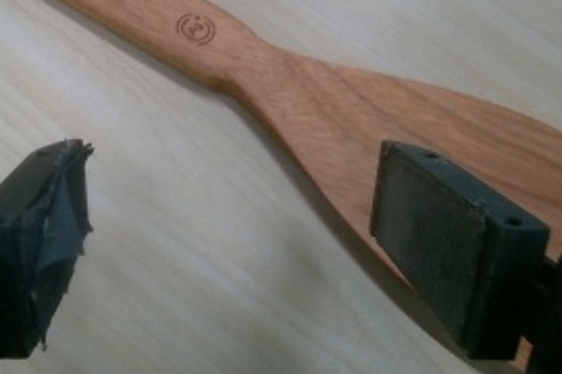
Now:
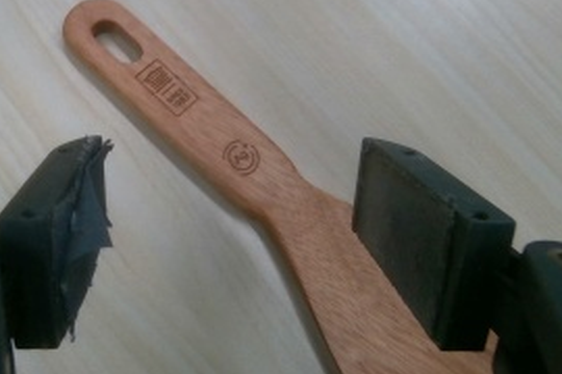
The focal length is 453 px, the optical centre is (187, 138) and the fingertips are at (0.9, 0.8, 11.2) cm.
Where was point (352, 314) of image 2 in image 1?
[343, 162]
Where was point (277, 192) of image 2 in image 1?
[240, 55]
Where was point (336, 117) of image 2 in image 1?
out of view
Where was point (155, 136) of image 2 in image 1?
[100, 28]
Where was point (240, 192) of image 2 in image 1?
[201, 60]
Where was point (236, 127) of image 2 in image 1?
[184, 2]
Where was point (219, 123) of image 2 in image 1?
[166, 1]
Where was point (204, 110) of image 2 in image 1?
out of view
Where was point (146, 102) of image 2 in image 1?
out of view
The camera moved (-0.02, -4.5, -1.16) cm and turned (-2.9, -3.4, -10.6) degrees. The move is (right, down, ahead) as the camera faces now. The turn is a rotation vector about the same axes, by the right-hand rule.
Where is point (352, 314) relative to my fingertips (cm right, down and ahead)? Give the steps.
In image 1: (343, 162)
Lens distortion: small
With the camera's turn undone = (343, 162) rotated by (2.9, 3.4, 10.6) degrees = (368, 171)
Parallax in y = 171 − 314 = -143 px
Pixels from centre = 171 − 138 = 33 px
Depth = (focal length × move down − pixels from centre × move ahead) / parallax = (453 × (-4.5) − 33 × (-1.16)) / (-143) = (-2038.5 − (-38.28)) / (-143) = -2000.22 / (-143) = 14.0 cm
Right of the camera = (x − centre x) × depth / focal length = (352 − 187) × 14.0 / 453 = 5.1 cm
Down from the camera = (y − centre y) × depth / focal length = (314 − 138) × 14.0 / 453 = 5.4 cm
From the fingertips = (right, down, depth) − fingertips = (5.1, 5.4, 14.0) − (0.9, 0.8, 11.2) = (4.2, 4.6, 2.8) cm
Between the fingers? no
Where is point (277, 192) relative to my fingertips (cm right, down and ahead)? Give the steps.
In image 1: (240, 55)
Lens distortion: small
With the camera's turn undone = (240, 55) rotated by (2.9, 3.4, 10.6) degrees = (285, 44)
Parallax in y = 44 − 192 = -148 px
Pixels from centre = 44 − 138 = -94 px
Depth = (focal length × move down − pixels from centre × move ahead) / parallax = (453 × (-4.5) − (-94) × (-1.16)) / (-148) = (-2038.5 − 109.04) / (-148) = -2147.54 / (-148) = 14.5 cm
Right of the camera = (x − centre x) × depth / focal length = (277 − 187) × 14.5 / 453 = 2.9 cm
Down from the camera = (y − centre y) × depth / focal length = (192 − 138) × 14.5 / 453 = 1.7 cm
From the fingertips = (right, down, depth) − fingertips = (2.9, 1.7, 14.5) − (0.9, 0.8, 11.2) = (2.0, 0.9, 3.3) cm
Between the fingers? no
